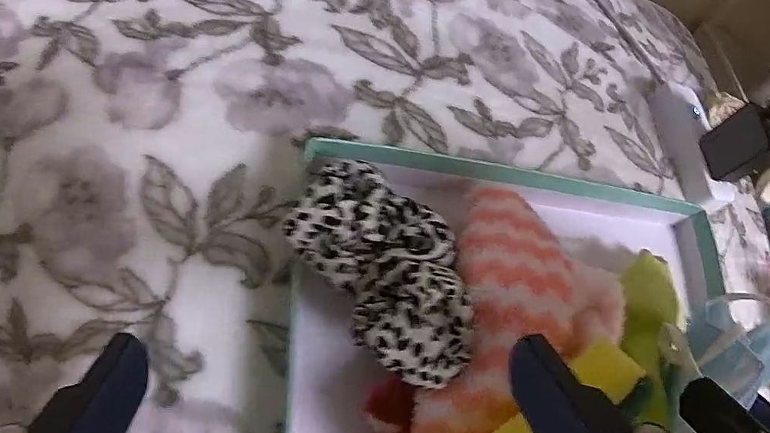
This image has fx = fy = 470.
dist the floral blanket at pixel [14, 119] to the spotted scrunchie at pixel [372, 240]:
8.2 inches
true width of the spotted scrunchie:
1.8 inches
the spotted scrunchie maximum length:
3.9 inches
more distant: the spotted scrunchie or the floral blanket at pixel [14, 119]:
the floral blanket
